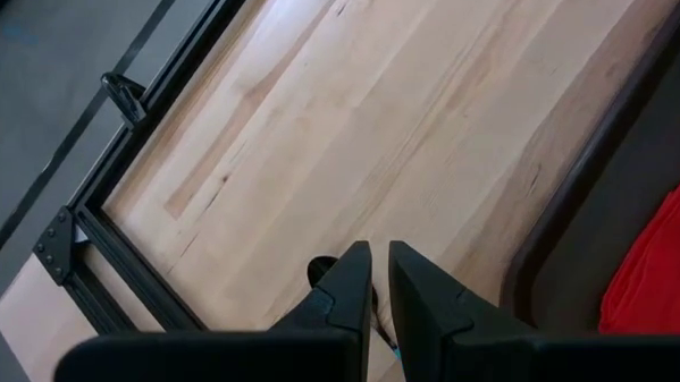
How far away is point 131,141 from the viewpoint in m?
0.398

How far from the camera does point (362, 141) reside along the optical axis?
0.326 meters

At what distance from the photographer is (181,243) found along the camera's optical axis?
36.9 cm

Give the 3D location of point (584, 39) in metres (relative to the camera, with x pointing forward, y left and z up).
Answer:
(0.280, -0.190, 0.119)

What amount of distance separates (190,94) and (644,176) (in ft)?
1.357

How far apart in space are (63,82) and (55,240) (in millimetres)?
1892

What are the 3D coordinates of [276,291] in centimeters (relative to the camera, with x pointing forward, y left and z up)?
(32.6, 5.6, -9.0)

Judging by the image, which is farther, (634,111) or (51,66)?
(51,66)

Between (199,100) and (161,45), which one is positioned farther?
(161,45)

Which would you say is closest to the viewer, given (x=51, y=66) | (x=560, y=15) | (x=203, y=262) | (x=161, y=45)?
(x=560, y=15)

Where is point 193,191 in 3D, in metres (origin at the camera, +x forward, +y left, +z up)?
(0.376, 0.148, 0.000)

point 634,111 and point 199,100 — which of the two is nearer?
point 634,111

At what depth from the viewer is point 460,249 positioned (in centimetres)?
28.2

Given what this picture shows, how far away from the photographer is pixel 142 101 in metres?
0.396

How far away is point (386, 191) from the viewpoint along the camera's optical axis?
1.018 ft

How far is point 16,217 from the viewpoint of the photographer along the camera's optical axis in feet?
5.802

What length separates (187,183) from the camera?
380 millimetres

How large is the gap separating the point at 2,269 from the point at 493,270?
2.246m

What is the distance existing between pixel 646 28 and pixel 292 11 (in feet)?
0.997

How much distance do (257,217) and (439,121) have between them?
0.608 ft

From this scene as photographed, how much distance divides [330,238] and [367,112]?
0.381 feet

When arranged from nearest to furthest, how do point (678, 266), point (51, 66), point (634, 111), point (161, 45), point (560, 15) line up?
point (678, 266)
point (634, 111)
point (560, 15)
point (161, 45)
point (51, 66)

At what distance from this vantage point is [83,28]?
6.112 feet
